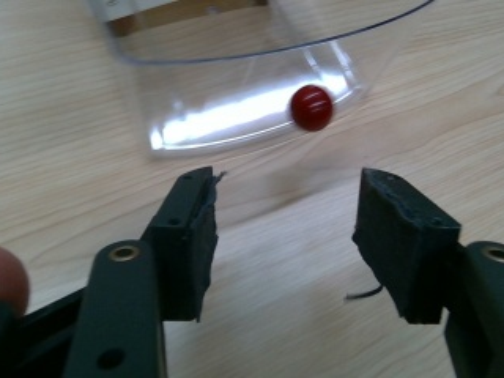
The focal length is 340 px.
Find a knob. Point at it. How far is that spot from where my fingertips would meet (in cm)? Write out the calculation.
Where the fingertips would meet: at (284, 195), depth ≈ 11.2 cm
Knob: at (312, 107), depth ≈ 12.7 cm
Ahead = object depth - fingertip depth = 12.7 - 11.2 = 1.5 cm
Right of the fingertips ≈ 1.2 cm
Down from the fingertips ≈ -3.2 cm
Straight-line distance = √(ahead² + right² + down²) = √(1.5² + 1.2² + (-3.2)²) = 3.7 cm
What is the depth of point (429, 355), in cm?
11.3
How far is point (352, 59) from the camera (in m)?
0.20
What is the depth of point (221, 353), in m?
0.11
